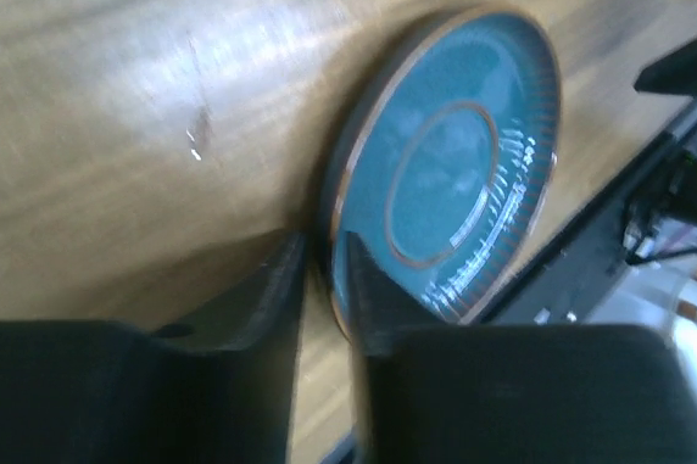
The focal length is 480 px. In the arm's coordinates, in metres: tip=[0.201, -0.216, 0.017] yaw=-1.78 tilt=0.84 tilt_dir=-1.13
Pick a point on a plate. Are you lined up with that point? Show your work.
Plate: pixel (444, 158)
Going straight down, the gripper lands at: (324, 239)
Gap right in the image ≈ 0.063 m
Gap up in the image ≈ 0.009 m
Image right, in the arm's axes = (cos(yaw), sin(yaw)) = (cos(-1.78), sin(-1.78)) = (-0.208, -0.978)
Image up, in the arm's axes = (-sin(yaw), cos(yaw)) = (0.978, -0.208)
Move = gap right * image right + gap up * image up = 0.063 * (-0.208, -0.978) + 0.009 * (0.978, -0.208) = (-0.004, -0.063) m
New position = tip + move = (0.201, -0.216) + (-0.004, -0.063) = (0.197, -0.279) m
Length of the move = sqrt((-0.004)^2 + (-0.063)^2) = 0.063 m
Lined up (within 0.02 m)? 0.063 >= 0.02, so no
